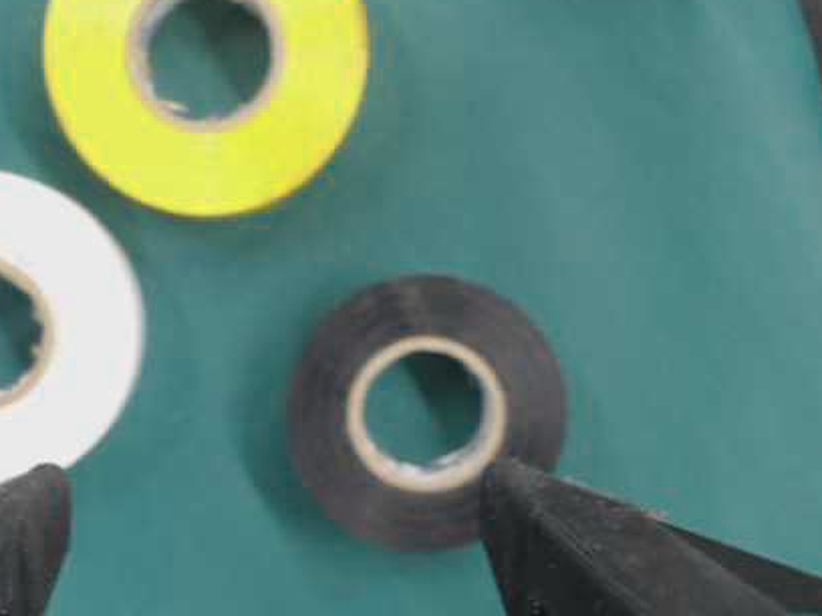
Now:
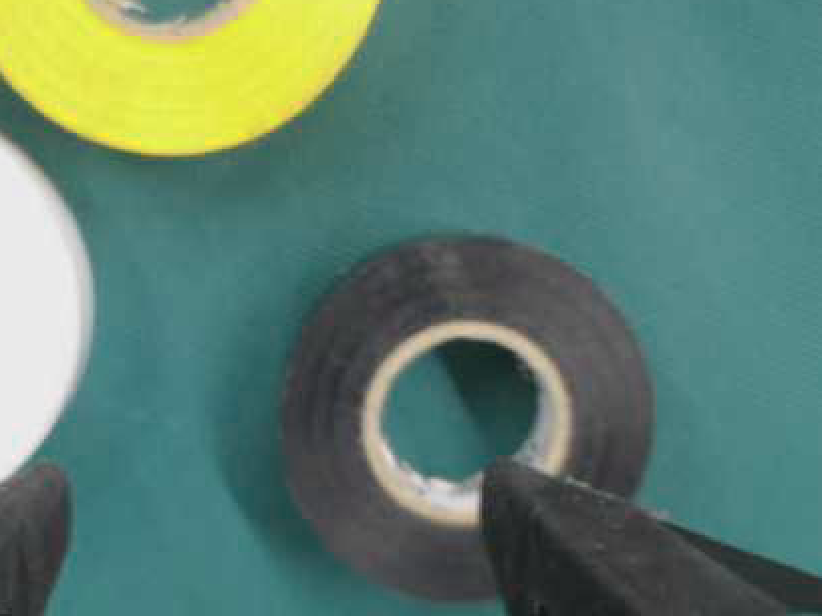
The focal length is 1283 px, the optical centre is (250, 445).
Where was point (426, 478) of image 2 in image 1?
[397, 456]
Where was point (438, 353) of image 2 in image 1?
[404, 361]
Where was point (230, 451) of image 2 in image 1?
[248, 443]
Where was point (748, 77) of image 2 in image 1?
[636, 159]
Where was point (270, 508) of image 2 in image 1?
[279, 487]
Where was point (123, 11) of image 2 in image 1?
[172, 111]
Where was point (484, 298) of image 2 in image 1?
[439, 320]
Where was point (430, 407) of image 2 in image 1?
[399, 402]
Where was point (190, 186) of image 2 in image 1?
[219, 241]
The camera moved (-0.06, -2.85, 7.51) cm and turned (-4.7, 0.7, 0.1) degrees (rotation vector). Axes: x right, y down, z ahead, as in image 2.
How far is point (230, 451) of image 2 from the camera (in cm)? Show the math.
Same point in image 1: (248, 443)
Lens distortion: small
With the camera's turn undone = (248, 443) rotated by (4.7, -0.7, -0.1) degrees = (232, 338)
Shift in y = 338 - 451 = -113 px
Pixels from centre = 338 - 445 = -107 px
Depth = (focal length × move down - pixels from centre × move ahead) / shift = (1283 × (-2.85) - (-107) × 7.51) / (-113) = (-3656.55 - (-803.57)) / (-113) = -2852.98 / (-113) = 25.2 cm
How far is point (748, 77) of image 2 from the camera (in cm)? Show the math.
Same point in image 1: (636, 159)
Lens distortion: small
With the camera's turn undone = (636, 159) rotated by (4.7, -0.7, -0.1) degrees = (627, 47)
Shift in x = 627 - 748 = -121 px
Pixels from centre = 627 - 250 = 377 px
Depth = (focal length × move right - pixels from centre × move ahead) / shift = (1283 × (-0.06) - 377 × 7.51) / (-121) = (-76.98 - 2831.27) / (-121) = -2908.25 / (-121) = 24.0 cm
